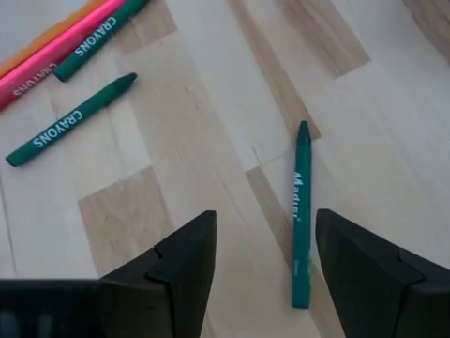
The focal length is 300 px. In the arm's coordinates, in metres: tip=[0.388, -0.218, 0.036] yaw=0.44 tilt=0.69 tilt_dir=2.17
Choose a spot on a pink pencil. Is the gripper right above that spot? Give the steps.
Pink pencil: pixel (22, 79)
Spot straight below the gripper: (272, 238)
Error right in the image ≈ -0.150 m
Error up in the image ≈ 0.099 m
Image right, in the arm's axes = (cos(yaw), sin(yaw)) = (cos(0.44), sin(0.44)) = (0.905, 0.426)
Image up, in the arm's axes = (-sin(yaw), cos(yaw)) = (-0.426, 0.905)
Move = error right * image right + error up * image up = -0.150 * (0.905, 0.426) + 0.099 * (-0.426, 0.905) = (-0.178, 0.026) m
Target = tip + move = (0.388, -0.218) + (-0.178, 0.026) = (0.210, -0.192) m
Length of the move = sqrt((-0.178)^2 + 0.026^2) = 0.180 m
Lined up (within 0.02 m)? 0.180 >= 0.02, so no
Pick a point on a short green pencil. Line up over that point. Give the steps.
Short green pencil: pixel (301, 198)
Spot straight below the gripper: (272, 238)
Error right in the image ≈ 0.015 m
Error up in the image ≈ 0.017 m
Image right, in the arm's axes = (cos(yaw), sin(yaw)) = (cos(0.44), sin(0.44)) = (0.905, 0.426)
Image up, in the arm's axes = (-sin(yaw), cos(yaw)) = (-0.426, 0.905)
Move = error right * image right + error up * image up = 0.015 * (0.905, 0.426) + 0.017 * (-0.426, 0.905) = (0.006, 0.022) m
Target = tip + move = (0.388, -0.218) + (0.006, 0.022) = (0.394, -0.196) m
Length of the move = sqrt(0.006^2 + 0.022^2) = 0.023 m
Lined up before moving (within 0.02 m)? 0.023 >= 0.02, so no
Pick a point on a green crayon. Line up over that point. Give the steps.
Green crayon: pixel (113, 90)
Spot straight below the gripper: (272, 238)
Error right in the image ≈ -0.087 m
Error up in the image ≈ 0.084 m
Image right, in the arm's axes = (cos(yaw), sin(yaw)) = (cos(0.44), sin(0.44)) = (0.905, 0.426)
Image up, in the arm's axes = (-sin(yaw), cos(yaw)) = (-0.426, 0.905)
Move = error right * image right + error up * image up = -0.087 * (0.905, 0.426) + 0.084 * (-0.426, 0.905) = (-0.115, 0.039) m
Target = tip + move = (0.388, -0.218) + (-0.115, 0.039) = (0.273, -0.179) m
Length of the move = sqrt((-0.115)^2 + 0.039^2) = 0.121 m
Lined up before moving (within 0.02 m)? 0.121 >= 0.02, so no
